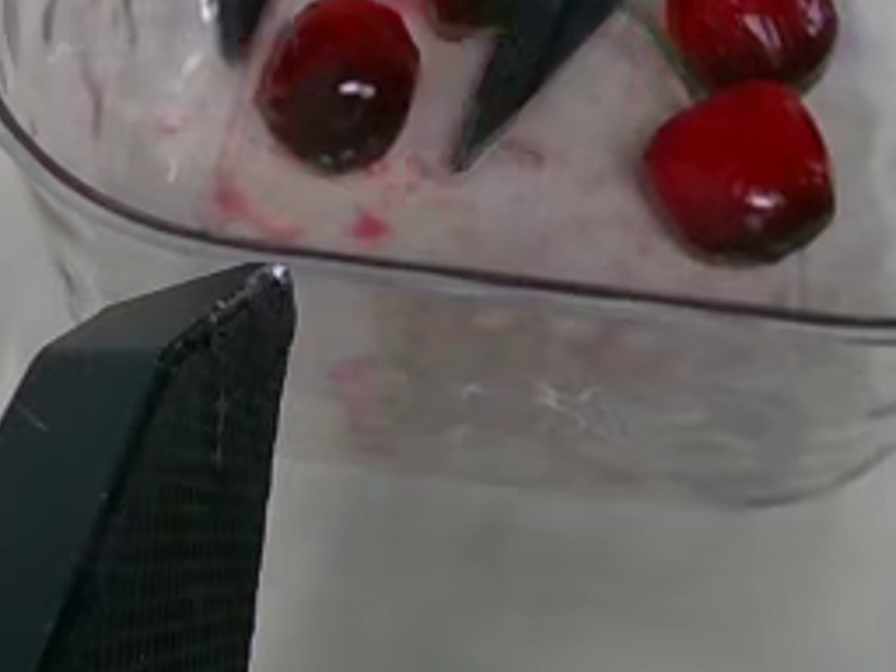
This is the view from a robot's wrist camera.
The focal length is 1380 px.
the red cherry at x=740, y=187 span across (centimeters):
3
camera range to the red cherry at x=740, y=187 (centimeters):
23
